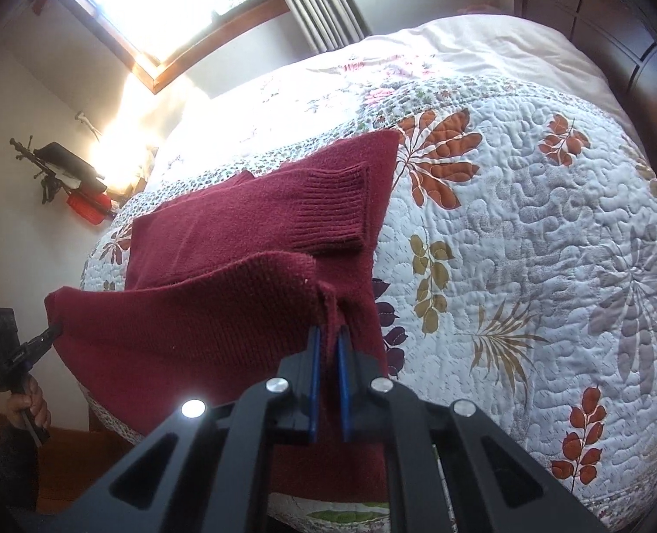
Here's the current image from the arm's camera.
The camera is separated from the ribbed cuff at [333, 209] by 0.231 meters.
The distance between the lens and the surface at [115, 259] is 0.445 meters.
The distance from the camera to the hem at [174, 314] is 0.179 meters.
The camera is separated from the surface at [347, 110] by 0.654 meters.
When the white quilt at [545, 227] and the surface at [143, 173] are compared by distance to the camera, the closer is the white quilt at [545, 227].
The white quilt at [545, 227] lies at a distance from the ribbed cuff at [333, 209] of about 0.223 meters.
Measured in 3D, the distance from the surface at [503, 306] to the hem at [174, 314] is 0.306 meters.
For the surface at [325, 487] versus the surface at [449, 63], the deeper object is the surface at [449, 63].
